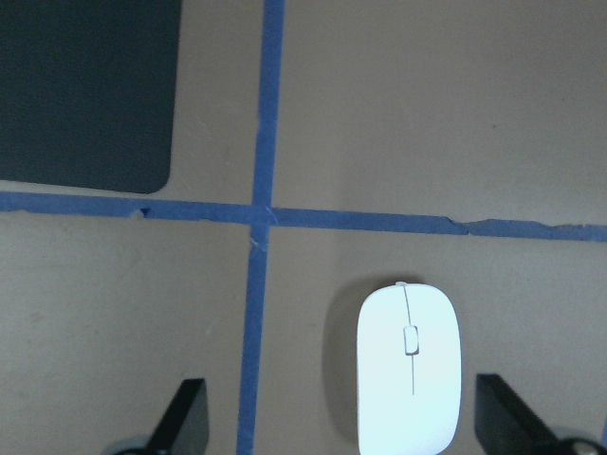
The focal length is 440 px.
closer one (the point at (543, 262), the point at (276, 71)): point at (276, 71)
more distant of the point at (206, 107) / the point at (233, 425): point at (233, 425)
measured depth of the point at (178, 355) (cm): 24.3
